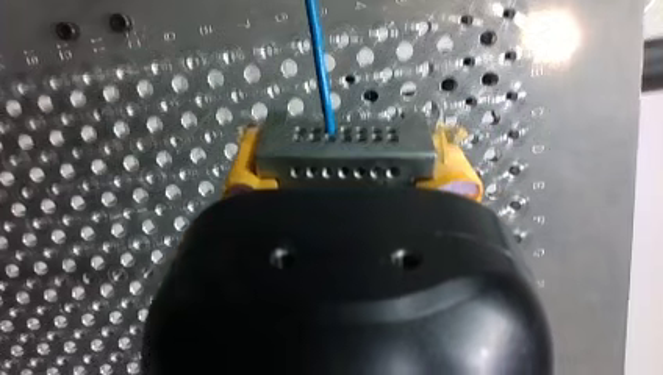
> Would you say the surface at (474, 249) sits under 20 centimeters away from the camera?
yes
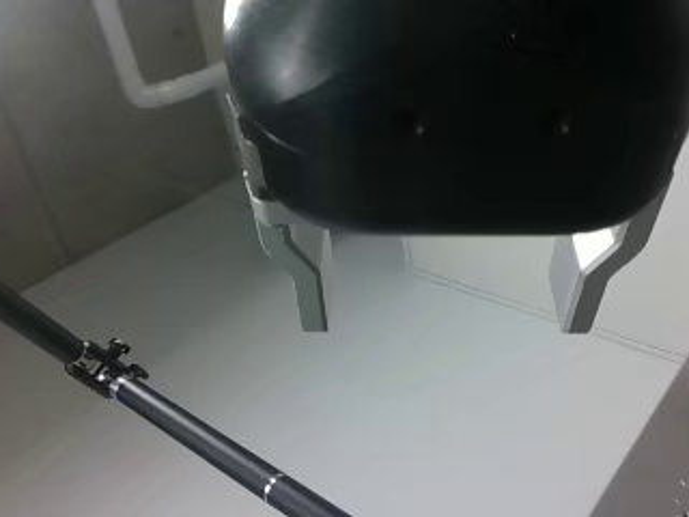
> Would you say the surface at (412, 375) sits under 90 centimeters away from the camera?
no
